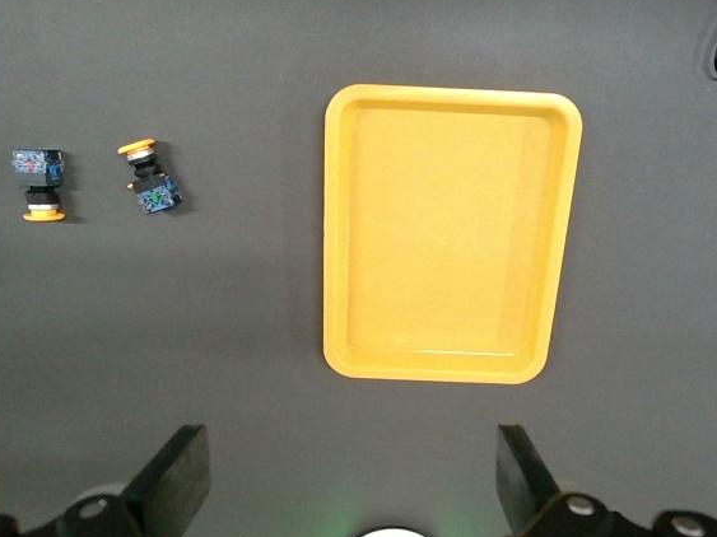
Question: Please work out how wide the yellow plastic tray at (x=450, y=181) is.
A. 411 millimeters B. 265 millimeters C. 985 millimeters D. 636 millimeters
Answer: B

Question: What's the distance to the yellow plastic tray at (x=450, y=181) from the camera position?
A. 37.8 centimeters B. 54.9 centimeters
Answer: B

